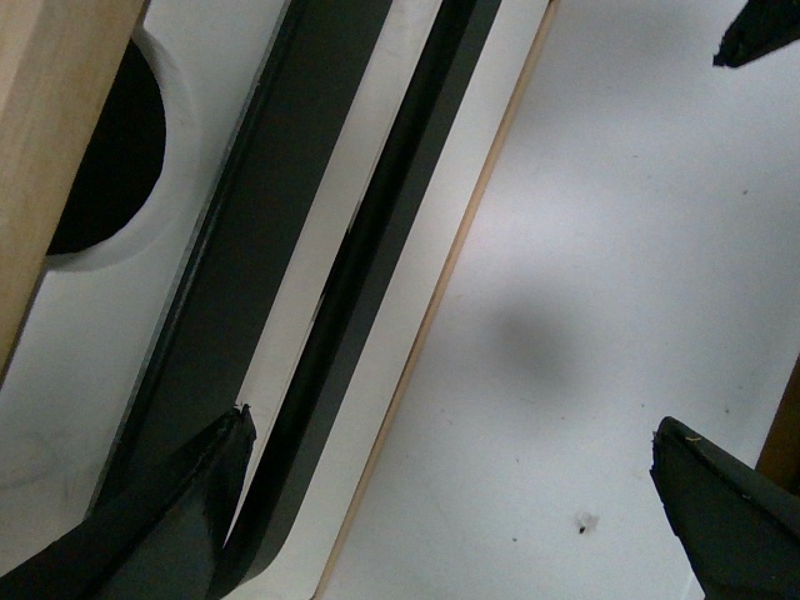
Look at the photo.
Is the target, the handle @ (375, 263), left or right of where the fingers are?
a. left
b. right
a.
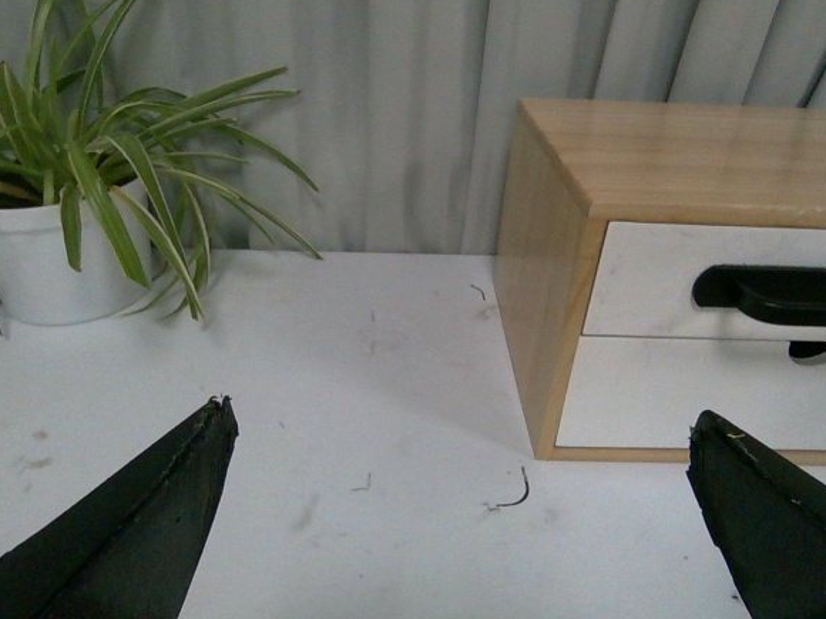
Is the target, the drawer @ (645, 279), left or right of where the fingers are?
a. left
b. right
b.
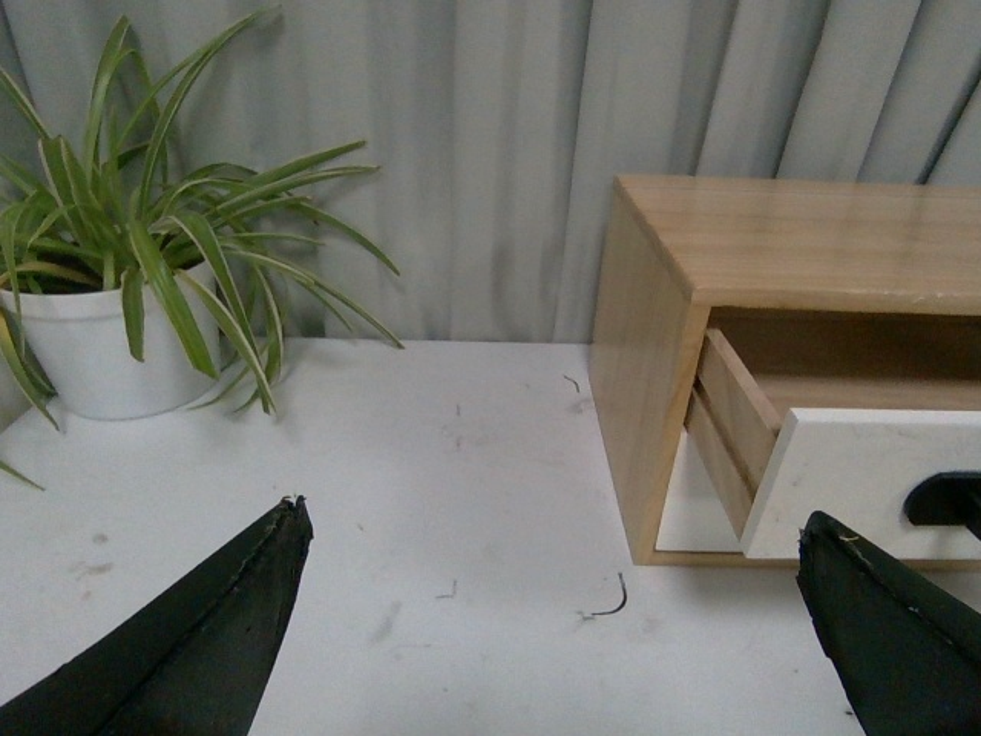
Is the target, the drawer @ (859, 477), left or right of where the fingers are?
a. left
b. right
b.
